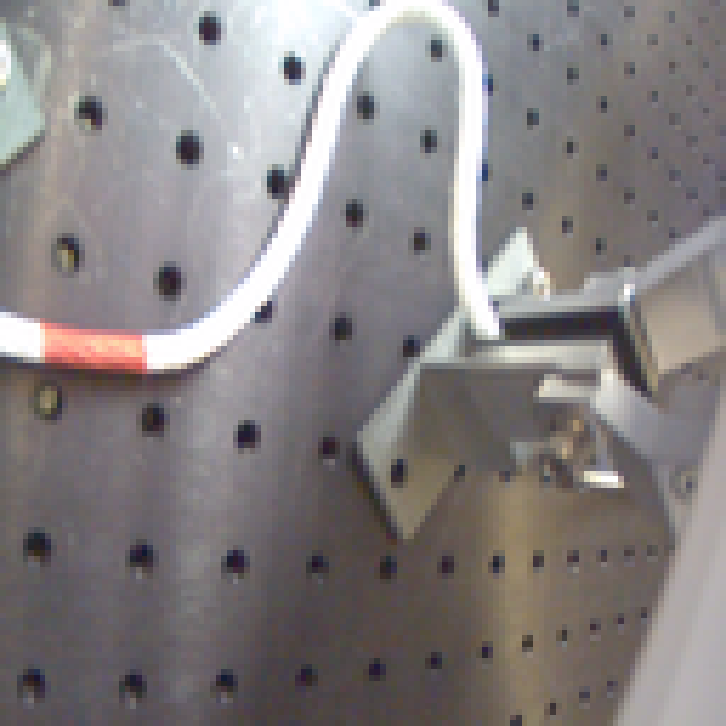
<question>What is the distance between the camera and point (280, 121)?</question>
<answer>15.1 cm</answer>
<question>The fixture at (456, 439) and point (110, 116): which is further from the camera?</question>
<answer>the fixture at (456, 439)</answer>
